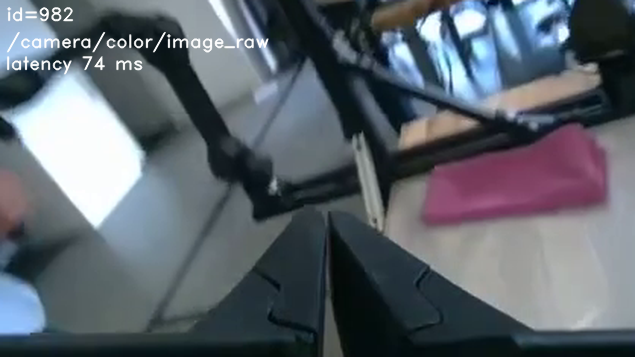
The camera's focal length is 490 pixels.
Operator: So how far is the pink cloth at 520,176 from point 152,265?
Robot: about 2723 millimeters
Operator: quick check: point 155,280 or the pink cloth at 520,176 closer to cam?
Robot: the pink cloth at 520,176
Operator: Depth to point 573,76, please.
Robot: about 810 millimeters
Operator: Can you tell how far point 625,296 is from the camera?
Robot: about 497 millimeters
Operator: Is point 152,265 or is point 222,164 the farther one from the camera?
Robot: point 152,265
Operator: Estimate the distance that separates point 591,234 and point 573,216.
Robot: about 37 millimeters
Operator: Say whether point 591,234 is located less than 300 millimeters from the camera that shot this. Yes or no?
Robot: no
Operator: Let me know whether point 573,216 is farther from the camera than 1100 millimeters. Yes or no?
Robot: no
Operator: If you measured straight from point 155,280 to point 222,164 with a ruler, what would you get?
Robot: about 2198 millimeters
